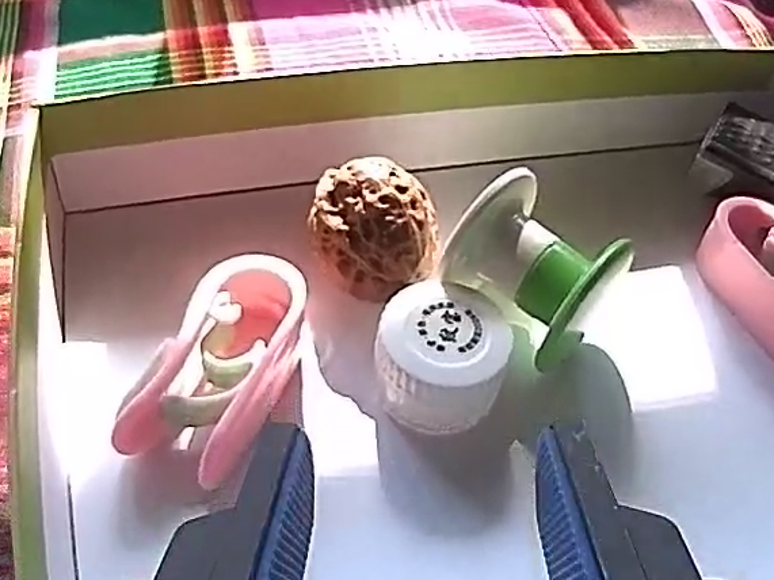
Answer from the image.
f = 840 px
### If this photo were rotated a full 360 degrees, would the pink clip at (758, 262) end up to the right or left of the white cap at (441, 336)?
right

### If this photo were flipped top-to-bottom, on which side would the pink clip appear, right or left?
right

